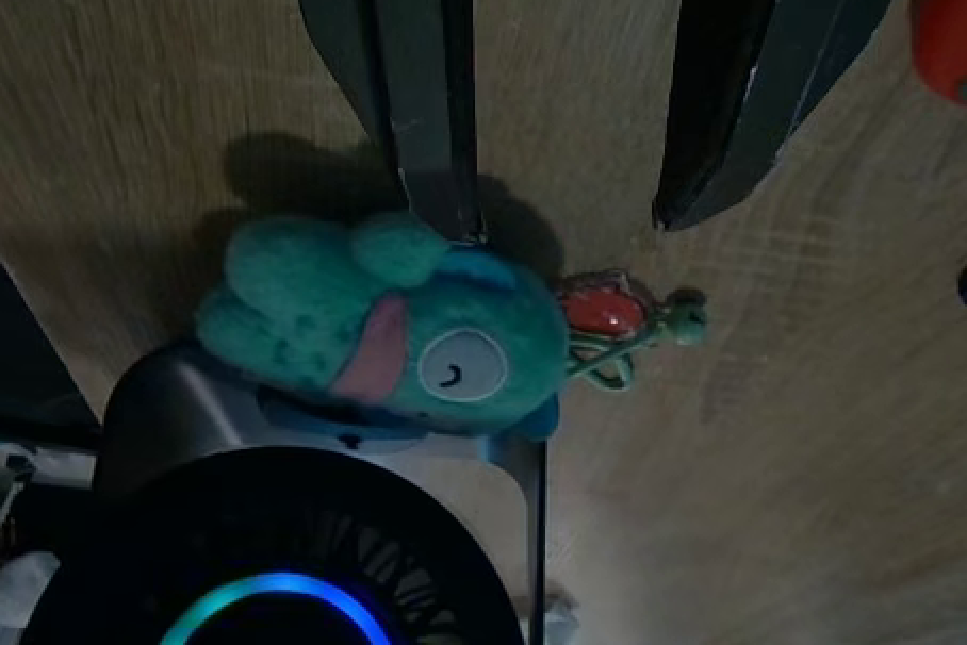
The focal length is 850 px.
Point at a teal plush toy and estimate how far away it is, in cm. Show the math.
Pixel: (386, 343)
Edge pixels: (225, 277), (566, 354)
Apparent size = sqrt((566 - 225)^2 + (354 - 277)^2) = 350 px
Real size: about 9.4 cm
Distance = focal length * real size / apparent size = 850 * 9.4 / 350 = 22.8 cm
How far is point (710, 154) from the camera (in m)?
0.09
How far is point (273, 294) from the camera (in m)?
0.22
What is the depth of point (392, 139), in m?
0.08
